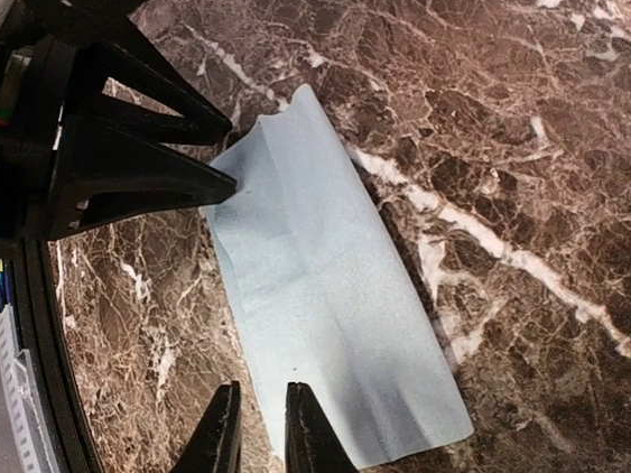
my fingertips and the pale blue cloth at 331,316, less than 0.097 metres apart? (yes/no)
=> Yes.
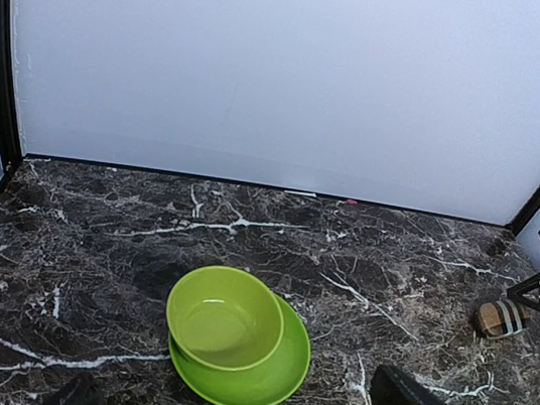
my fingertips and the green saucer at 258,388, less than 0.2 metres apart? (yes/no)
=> No.
